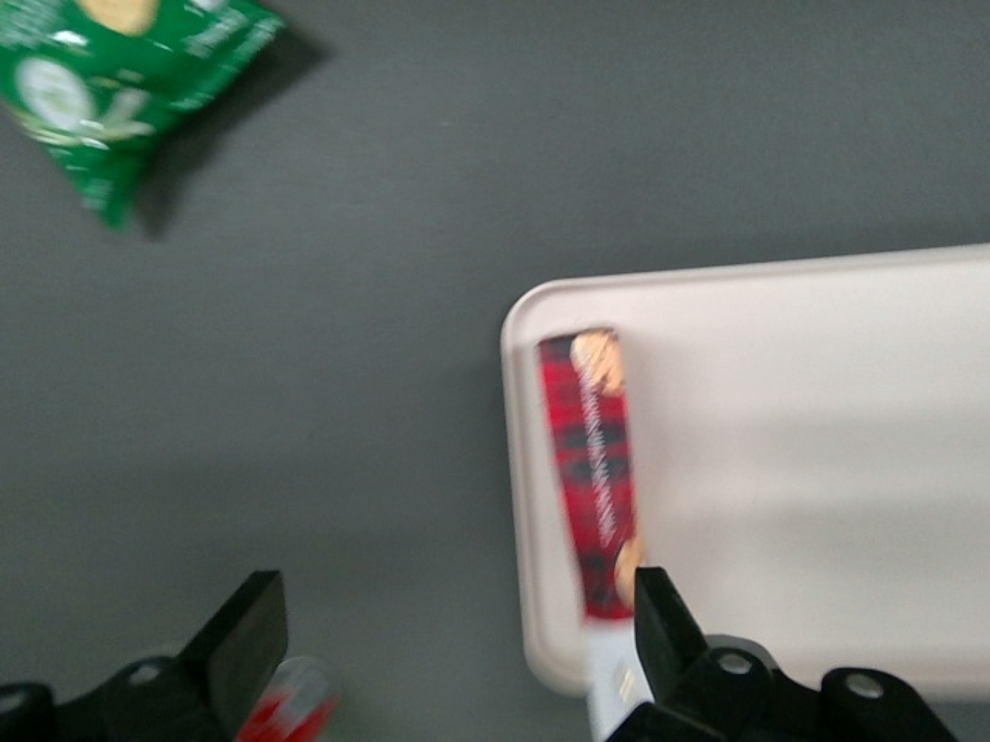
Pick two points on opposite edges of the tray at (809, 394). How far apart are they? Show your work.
Real span ≈ 22.6 cm
Opposite edges: (746, 266), (746, 637)
Apparent span = 637 - 266 = 371 px
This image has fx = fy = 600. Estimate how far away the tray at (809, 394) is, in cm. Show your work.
Depth = focal length · real span / apparent span = 600 · 22.6 / 371 = 36.5 cm
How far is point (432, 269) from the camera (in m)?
0.365
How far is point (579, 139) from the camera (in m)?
0.345
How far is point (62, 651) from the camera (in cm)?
43.2
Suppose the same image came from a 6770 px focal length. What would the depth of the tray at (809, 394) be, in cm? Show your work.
Depth = focal length · real span / apparent span = 6770 · 22.6 / 371 = 412.4 cm
